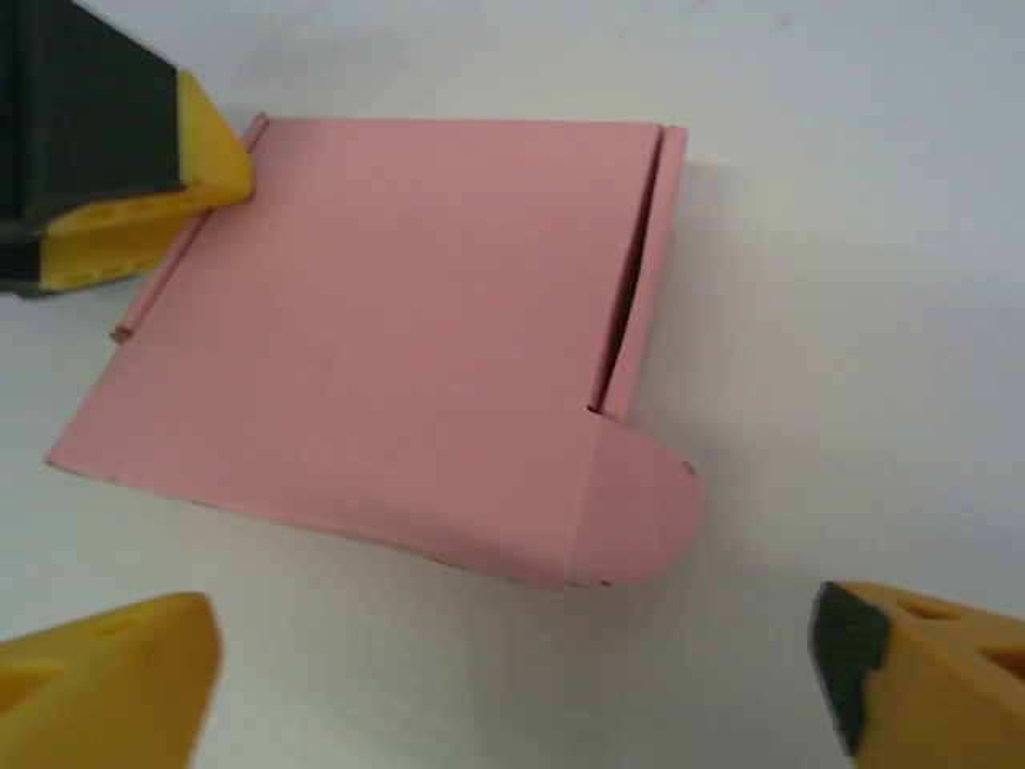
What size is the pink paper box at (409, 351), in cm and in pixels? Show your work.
Actual span ~ 14.2 cm
Opposite edges: (121, 347), (643, 356)
Span in the image = sqrt((643 - 121)**2 + (356 - 347)**2) = 522 px
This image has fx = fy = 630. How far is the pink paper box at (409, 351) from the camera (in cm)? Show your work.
Depth = focal length * actual span / span in the image = 630 * 14.2 / 522 = 17.1 cm
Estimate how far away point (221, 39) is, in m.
0.334
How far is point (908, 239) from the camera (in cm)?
20.1
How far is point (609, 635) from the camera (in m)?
0.158
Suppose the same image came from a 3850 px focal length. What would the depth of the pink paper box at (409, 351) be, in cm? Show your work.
Depth = focal length * actual span / span in the image = 3850 * 14.2 / 522 = 104.7 cm
